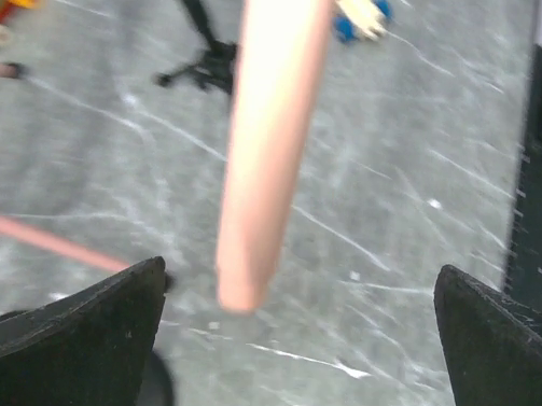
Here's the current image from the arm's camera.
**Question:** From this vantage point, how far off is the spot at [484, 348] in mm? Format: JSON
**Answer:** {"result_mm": 99}

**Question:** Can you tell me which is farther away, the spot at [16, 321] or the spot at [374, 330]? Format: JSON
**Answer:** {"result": "spot at [374, 330]"}

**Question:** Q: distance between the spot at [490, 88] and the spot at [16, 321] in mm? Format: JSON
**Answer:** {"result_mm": 495}

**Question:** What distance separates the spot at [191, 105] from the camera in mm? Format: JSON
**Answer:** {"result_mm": 543}

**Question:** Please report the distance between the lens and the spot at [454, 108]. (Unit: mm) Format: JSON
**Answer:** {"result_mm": 477}

